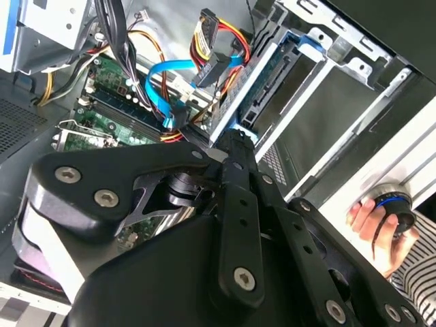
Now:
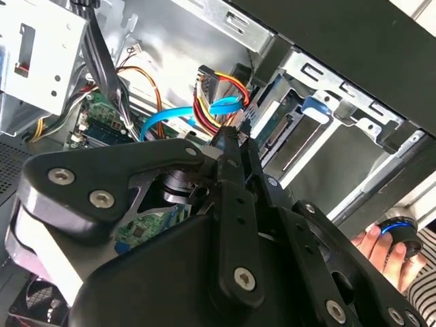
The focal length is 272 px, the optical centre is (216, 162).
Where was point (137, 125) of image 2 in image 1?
[143, 83]
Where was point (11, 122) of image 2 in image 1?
[27, 62]
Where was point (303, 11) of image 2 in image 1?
out of view
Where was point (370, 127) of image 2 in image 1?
[362, 67]
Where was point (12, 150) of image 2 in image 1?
[21, 110]
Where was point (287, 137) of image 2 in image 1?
[284, 78]
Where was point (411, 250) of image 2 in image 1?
[403, 225]
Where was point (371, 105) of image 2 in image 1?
[362, 41]
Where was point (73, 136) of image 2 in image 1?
[80, 100]
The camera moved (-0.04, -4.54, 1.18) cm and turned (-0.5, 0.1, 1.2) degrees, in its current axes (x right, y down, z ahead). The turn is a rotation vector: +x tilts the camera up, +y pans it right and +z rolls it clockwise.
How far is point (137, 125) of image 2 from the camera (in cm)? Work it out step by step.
Same point in image 1: (143, 83)
Lens distortion: small
Corrected for the turn = (143, 83) rotated by (0.5, -0.1, -1.2) degrees = (141, 82)
Shift in y = 82 - 125 = -43 px
Pixels from centre = 82 - 162 = -80 px
Depth = (focal length * move down - pixels from centre * move ahead) / shift = (272 * (-4.54) - (-80) * 1.18) / (-43) = (-1234.88 - (-94.4)) / (-43) = -1140.48 / (-43) = 26.5 cm
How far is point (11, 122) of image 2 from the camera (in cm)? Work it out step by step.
Same point in image 1: (27, 62)
Lens distortion: small
Corrected for the turn = (27, 62) rotated by (0.5, -0.1, -1.2) degrees = (24, 63)
Shift in y = 63 - 122 = -59 px
Pixels from centre = 63 - 162 = -99 px
Depth = (focal length * move down - pixels from centre * move ahead) / shift = (272 * (-4.54) - (-99) * 1.18) / (-59) = (-1234.88 - (-116.82)) / (-59) = -1118.06 / (-59) = 19.0 cm
